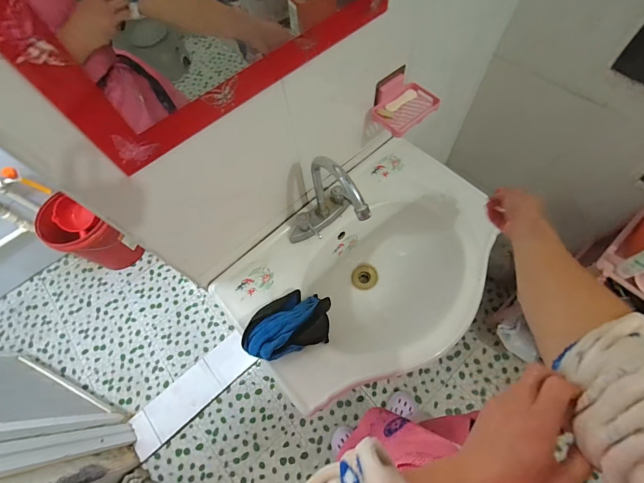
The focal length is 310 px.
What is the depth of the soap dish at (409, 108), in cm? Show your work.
Edges: (380, 81), (426, 117)
True size ≈ 11.7 cm
Apparent size = √((426 − 380)² + (117 − 81)²) = 58 px
Distance = focal length × true size ÷ apparent size = 310 × 11.7 ÷ 58 = 62.5 cm
